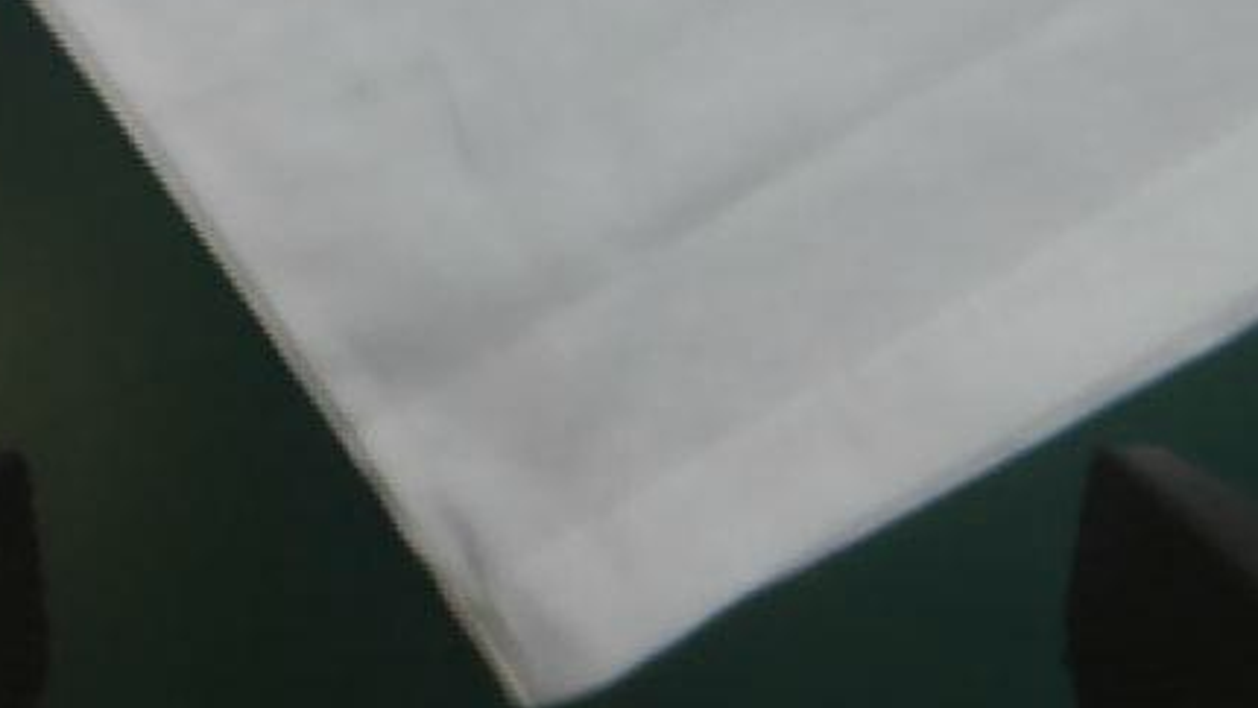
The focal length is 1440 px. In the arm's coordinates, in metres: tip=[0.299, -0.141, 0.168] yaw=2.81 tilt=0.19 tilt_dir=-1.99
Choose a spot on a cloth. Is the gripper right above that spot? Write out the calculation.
Cloth: pixel (735, 21)
Going straight down, the gripper lands at: (551, 290)
Offset right in the image ≈ 0.027 m
Offset up in the image ≈ 0.037 m
Image right, in the arm's axes = (cos(yaw), sin(yaw)) = (cos(2.81), sin(2.81)) = (-0.946, 0.326)
Image up, in the arm's axes = (-sin(yaw), cos(yaw)) = (-0.326, -0.946)
Move = offset right · image right + offset up · image up = 0.027 · (-0.946, 0.326) + 0.037 · (-0.326, -0.946) = (-0.038, -0.026) m
Target = tip + move = (0.299, -0.141) + (-0.038, -0.026) = (0.261, -0.167) m
Length of the move = √((-0.038)² + (-0.026)²) = 0.046 m
Lined up (within 0.02 m)? 0.046 ≥ 0.02, so no
